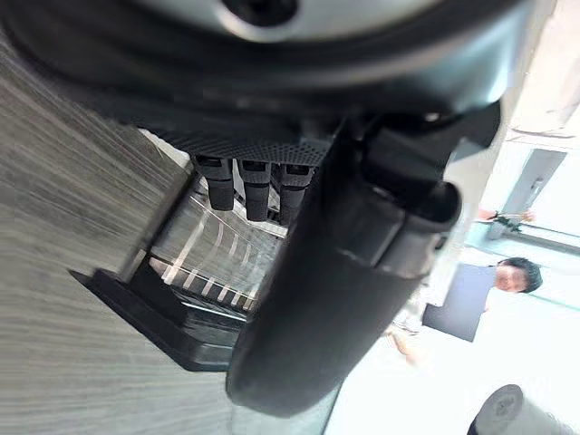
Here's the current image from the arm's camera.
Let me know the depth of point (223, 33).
Approx. 4.2 cm.
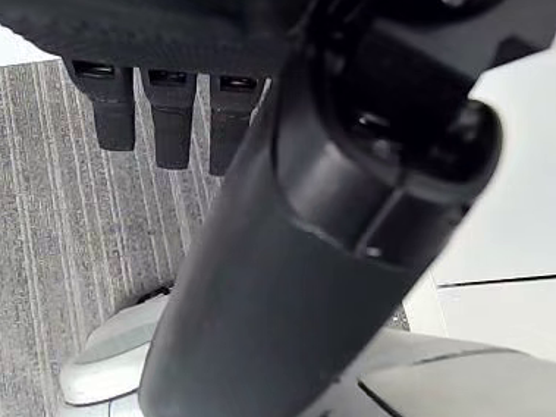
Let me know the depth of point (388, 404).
Approx. 8.4 cm.
